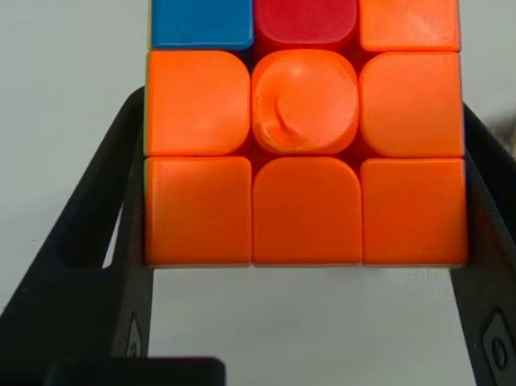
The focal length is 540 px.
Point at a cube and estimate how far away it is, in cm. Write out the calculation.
Position in the image: (304, 108)
Endpoints: (252, 102), (358, 102)
Size in the image = 358 − 252 = 106 px
Actual size ≈ 2.0 cm
Depth = focal length × actual size ÷ size in the image = 540 × 2.0 ÷ 106 = 10.2 cm
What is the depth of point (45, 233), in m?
0.289
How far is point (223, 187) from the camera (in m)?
0.099
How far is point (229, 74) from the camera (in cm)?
10.2
